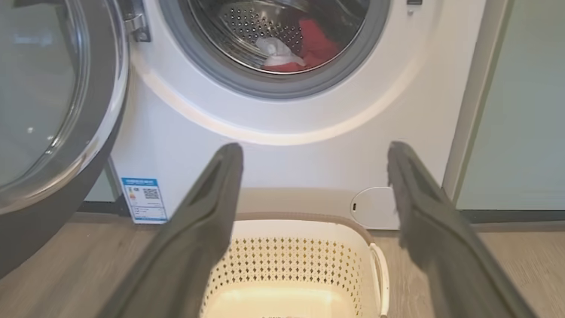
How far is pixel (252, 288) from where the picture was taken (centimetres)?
69.1 cm
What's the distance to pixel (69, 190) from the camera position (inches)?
19.0 in
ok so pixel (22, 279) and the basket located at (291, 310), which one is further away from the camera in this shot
pixel (22, 279)
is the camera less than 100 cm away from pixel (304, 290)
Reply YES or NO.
YES
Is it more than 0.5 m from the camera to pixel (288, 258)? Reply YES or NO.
YES
